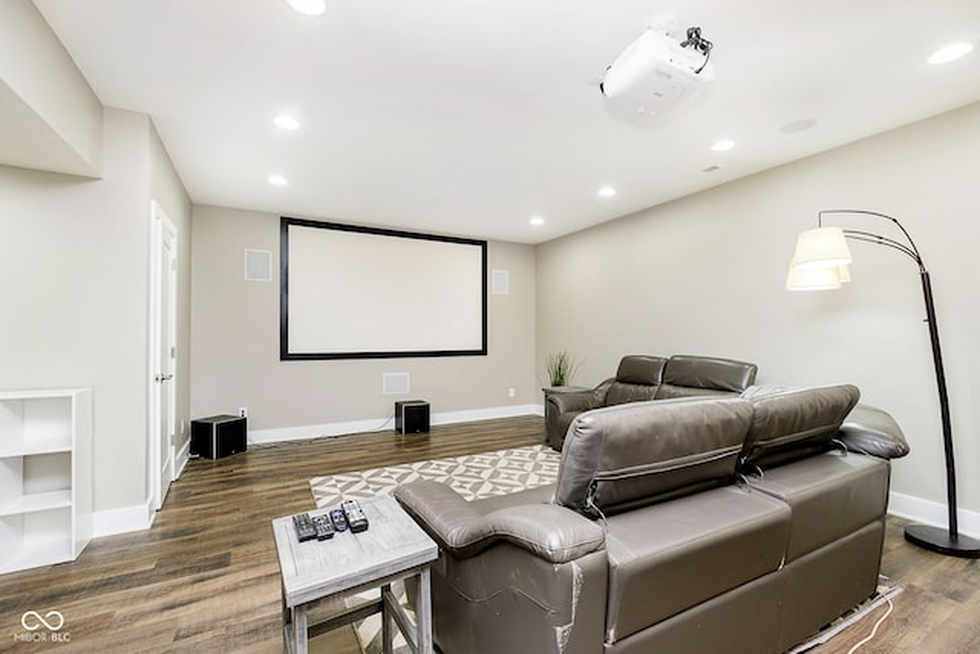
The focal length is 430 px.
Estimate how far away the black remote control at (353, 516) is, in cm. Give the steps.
Edge pixels: (349, 499), (360, 532)
Real size parallel to the image plane ≈ 12.1 cm
Apparent size = √((360 − 349)² + (532 − 499)²) = 35 px
Distance from the camera = focal length × real size / apparent size = 430 × 12.1 / 35 = 148.7 cm
